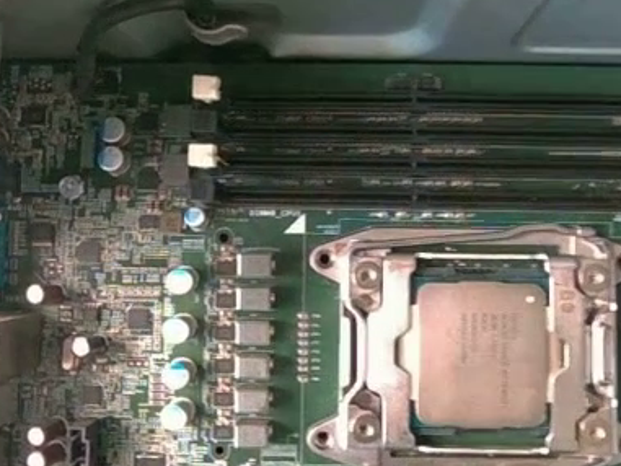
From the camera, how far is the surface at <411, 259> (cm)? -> roughly 19.5cm
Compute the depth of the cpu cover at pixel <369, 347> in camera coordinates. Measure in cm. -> roughly 19.6cm
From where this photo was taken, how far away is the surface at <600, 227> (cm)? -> roughly 20.2cm
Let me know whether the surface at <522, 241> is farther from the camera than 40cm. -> no
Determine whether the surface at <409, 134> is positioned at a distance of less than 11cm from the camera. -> no
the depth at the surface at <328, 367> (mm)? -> roughly 202mm
